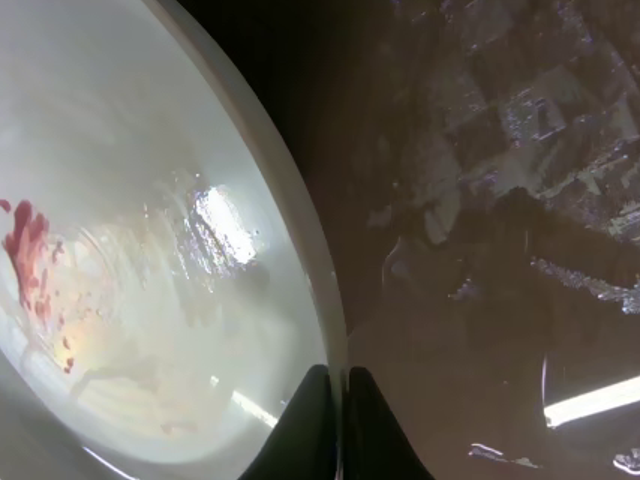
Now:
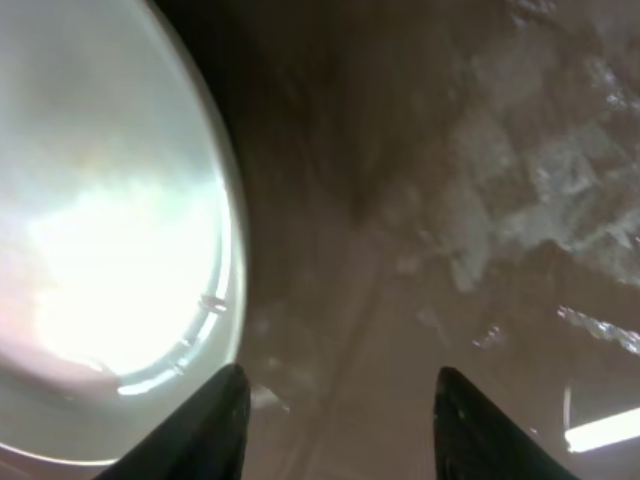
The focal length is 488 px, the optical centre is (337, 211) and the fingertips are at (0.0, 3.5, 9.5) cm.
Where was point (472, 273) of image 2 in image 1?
[445, 224]
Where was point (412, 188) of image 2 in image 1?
[383, 138]
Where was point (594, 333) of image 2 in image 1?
[564, 282]
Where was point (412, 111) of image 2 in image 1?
[383, 59]
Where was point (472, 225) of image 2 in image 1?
[444, 175]
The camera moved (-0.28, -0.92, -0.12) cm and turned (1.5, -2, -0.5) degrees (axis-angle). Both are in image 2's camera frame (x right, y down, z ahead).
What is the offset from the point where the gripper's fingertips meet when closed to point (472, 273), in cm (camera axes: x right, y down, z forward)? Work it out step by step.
Same point in image 1: (445, 224)
Lens distortion: small
Corrected for the turn = (445, 224) rotated by (-1.5, 2, 0.5) degrees = (463, 238)
Disparity in y = 238 - 273 = -35 px
Pixels from centre = 238 - 211 = 27 px
Depth = (focal length * move down - pixels from centre * move ahead) / disparity = (488 * (-0.92) - 27 * (-0.12)) / (-35) = (-448.96 - (-3.24)) / (-35) = -445.72 / (-35) = 12.7 cm
Right of the camera = (x - centre x) * depth / focal length = (472 - 337) * 12.7 / 488 = 3.5 cm
Down from the camera = (y - centre y) * depth / focal length = (273 - 211) * 12.7 / 488 = 1.6 cm
Offset = (right, down, depth) - fingertips = (3.5, 1.6, 12.7) - (0.0, 3.5, 9.5) = (3.5, -1.9, 3.2) cm
Would closing now pinch that exact spot? no
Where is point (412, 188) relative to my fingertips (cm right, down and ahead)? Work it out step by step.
Same point in image 1: (383, 138)
Lens distortion: small
Corrected for the turn = (383, 138) rotated by (-1.5, 2, 0.5) degrees = (401, 151)
Disparity in y = 151 - 188 = -37 px
Pixels from centre = 151 - 211 = -60 px
Depth = (focal length * move down - pixels from centre * move ahead) / disparity = (488 * (-0.92) - (-60) * (-0.12)) / (-37) = (-448.96 - 7.2) / (-37) = -456.16 / (-37) = 12.3 cm
Right of the camera = (x - centre x) * depth / focal length = (412 - 337) * 12.3 / 488 = 1.9 cm
Down from the camera = (y - centre y) * depth / focal length = (188 - 211) * 12.3 / 488 = -0.6 cm
Offset = (right, down, depth) - fingertips = (1.9, -0.6, 12.3) - (0.0, 3.5, 9.5) = (1.9, -4.1, 2.8) cm
Would closing now pinch that exact spot? no
